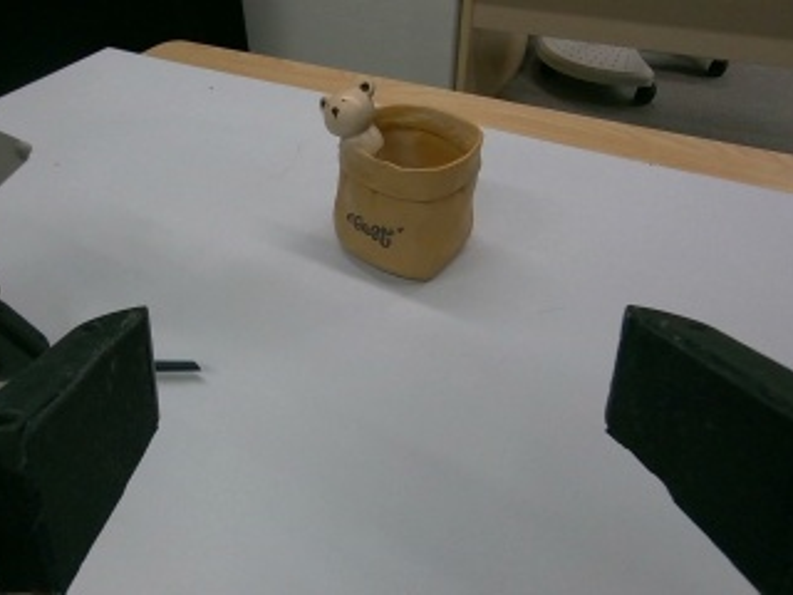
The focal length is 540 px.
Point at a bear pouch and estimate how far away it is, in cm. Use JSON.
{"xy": [407, 199], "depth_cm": 28.0}
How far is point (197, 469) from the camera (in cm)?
24.2
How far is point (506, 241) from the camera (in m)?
0.34
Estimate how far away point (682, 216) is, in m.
0.34
